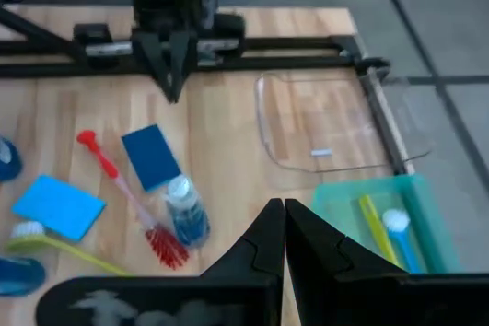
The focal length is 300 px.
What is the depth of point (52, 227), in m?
0.408
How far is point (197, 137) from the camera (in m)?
0.514
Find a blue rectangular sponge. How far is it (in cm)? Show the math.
Position in the image: (53, 203)
Edge pixels: (25, 191), (92, 222)
Size in pixels = √((92 − 25)² + (222 − 191)²) = 74 px
Actual size ≈ 10.7 cm
Depth = focal length × actual size ÷ size in pixels = 300 × 10.7 ÷ 74 = 43.4 cm
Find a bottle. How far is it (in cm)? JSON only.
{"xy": [4, 276], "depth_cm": 33.2}
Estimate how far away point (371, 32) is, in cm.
202.5
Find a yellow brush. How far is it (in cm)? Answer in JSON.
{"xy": [29, 239], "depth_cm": 37.9}
